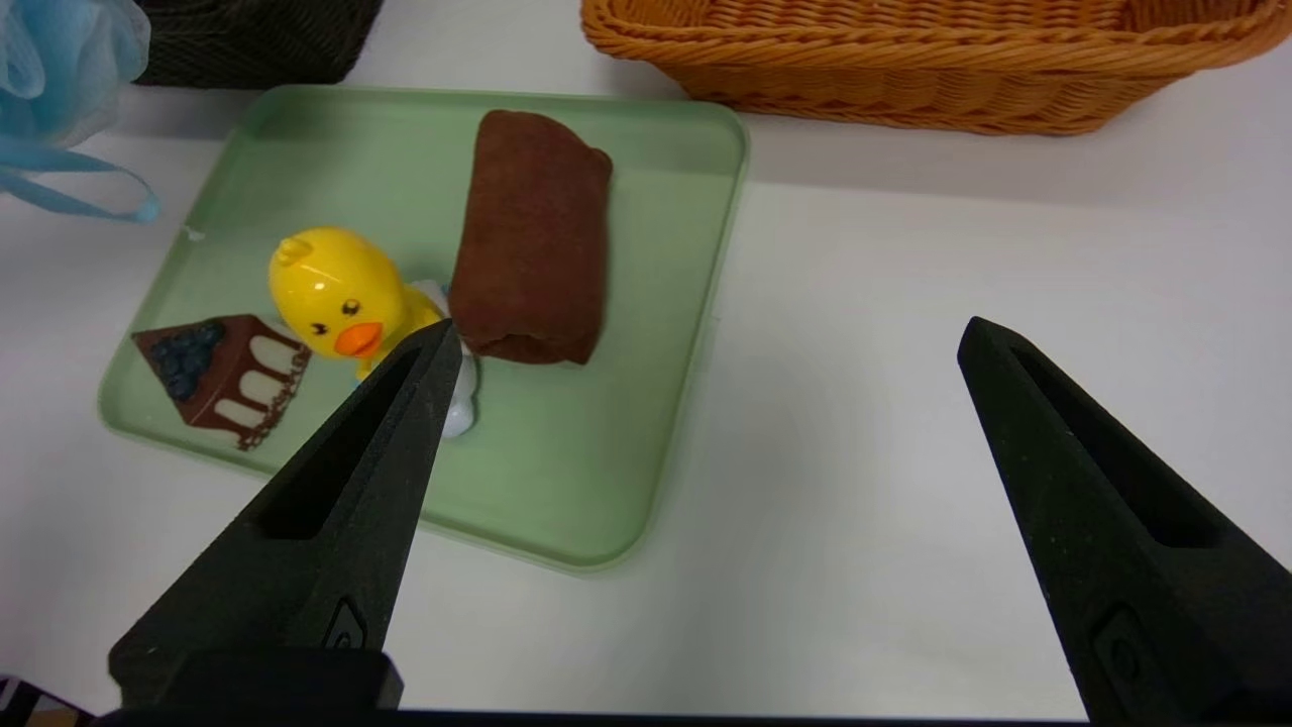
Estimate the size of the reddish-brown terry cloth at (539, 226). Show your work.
True size ≈ 12.3 cm
Endpoints: (516, 360), (558, 123)
Size in the image = √((558 - 516)² + (360 - 123)²) = 241 px
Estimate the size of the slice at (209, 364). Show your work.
True size ≈ 9.2 cm
Endpoints: (143, 331), (286, 403)
Size in the image = √((286 - 143)² + (403 - 331)²) = 160 px
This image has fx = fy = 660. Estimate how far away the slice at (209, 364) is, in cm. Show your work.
Distance = focal length · true size / size in the image = 660 · 9.2 / 160 = 37.9 cm
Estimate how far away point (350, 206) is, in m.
0.434
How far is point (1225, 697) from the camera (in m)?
0.060
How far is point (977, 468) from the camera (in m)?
0.289
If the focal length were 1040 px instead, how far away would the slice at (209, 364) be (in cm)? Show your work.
Distance = focal length · true size / size in the image = 1040 · 9.2 / 160 = 59.8 cm
